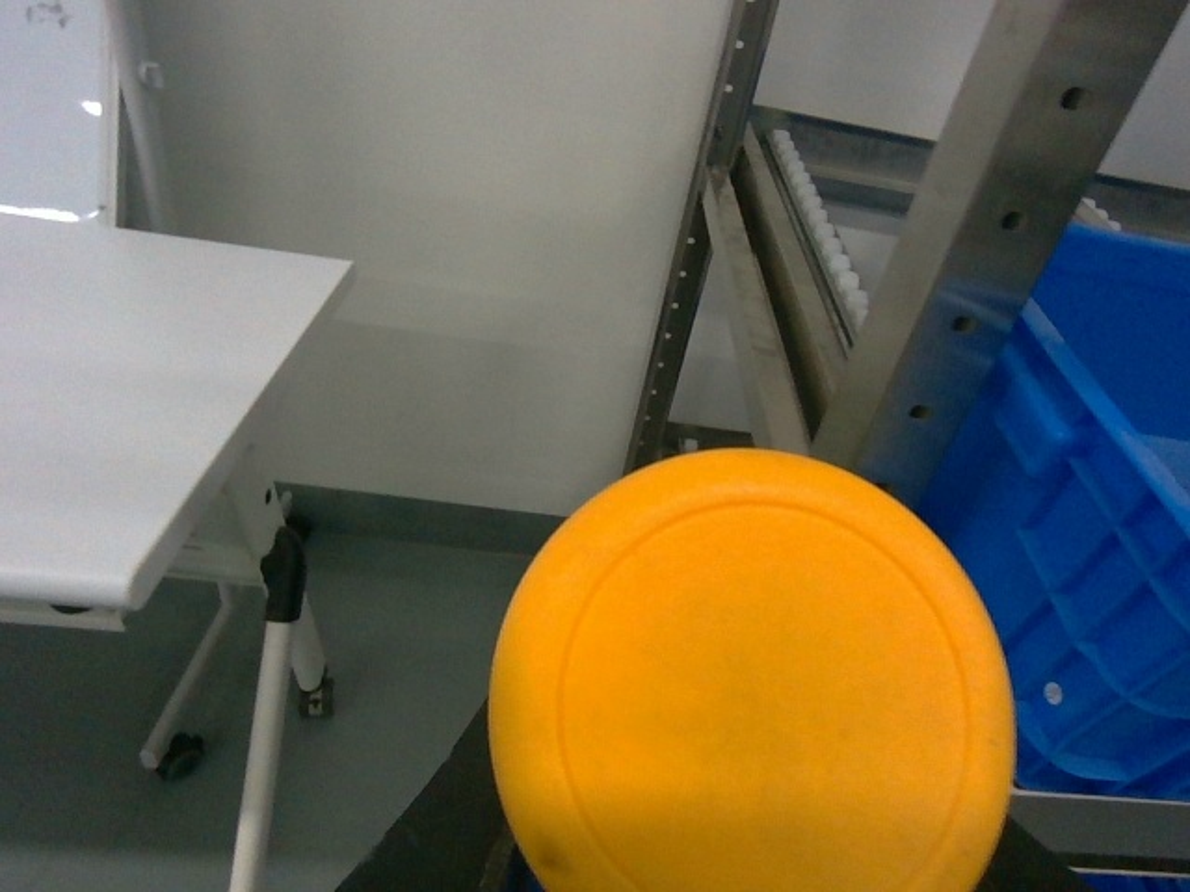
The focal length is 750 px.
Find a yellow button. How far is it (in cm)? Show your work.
Pixel: (752, 673)
Endpoints: (491, 669), (1006, 669)
Apparent span = 1006 - 491 = 515 px
True span ≈ 4.6 cm
Distance from the camera = focal length · true span / apparent span = 750 · 4.6 / 515 = 6.7 cm
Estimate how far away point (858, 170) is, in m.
1.095
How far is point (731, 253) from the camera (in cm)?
78.1
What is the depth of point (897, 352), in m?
0.372
